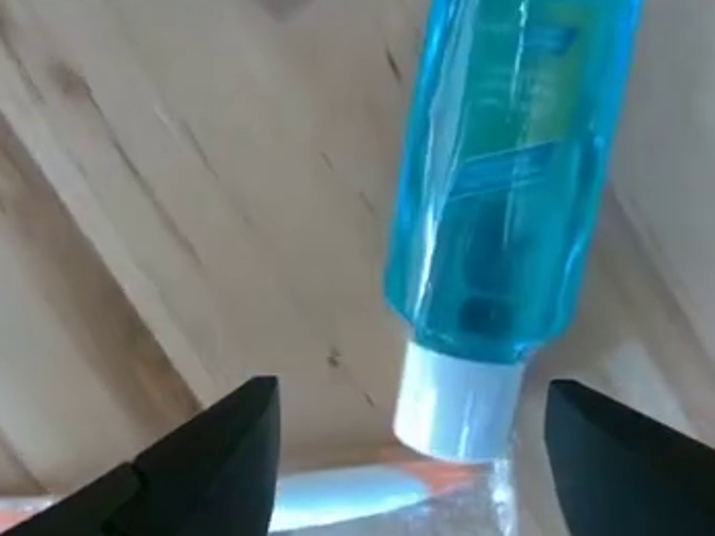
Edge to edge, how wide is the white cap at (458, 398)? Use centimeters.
It's about 2.2 cm across.
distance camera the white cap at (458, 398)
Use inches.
4.9 in or so.
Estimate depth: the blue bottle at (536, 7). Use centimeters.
11.2 cm or so.
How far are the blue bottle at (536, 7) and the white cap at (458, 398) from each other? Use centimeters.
Roughly 6.9 cm.
